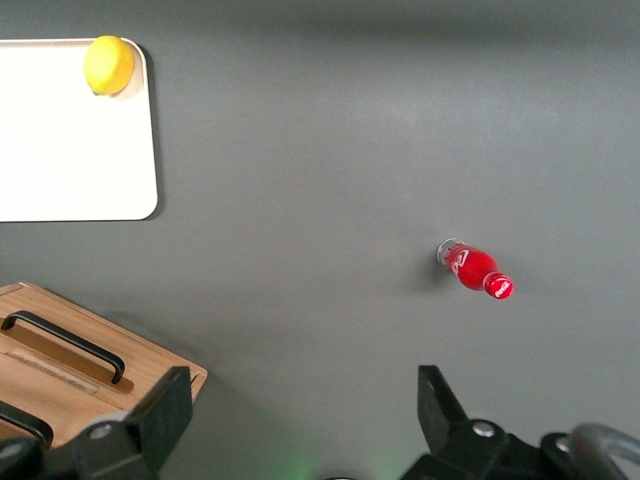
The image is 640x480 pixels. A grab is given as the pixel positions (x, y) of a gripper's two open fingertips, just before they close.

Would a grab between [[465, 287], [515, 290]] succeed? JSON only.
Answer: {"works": true}

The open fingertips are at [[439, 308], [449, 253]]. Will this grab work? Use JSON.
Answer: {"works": false, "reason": "misses"}

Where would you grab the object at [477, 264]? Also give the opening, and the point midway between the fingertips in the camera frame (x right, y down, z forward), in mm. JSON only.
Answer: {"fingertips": [[483, 308], [491, 253]], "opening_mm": 70, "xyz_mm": [200, 50, 471]}

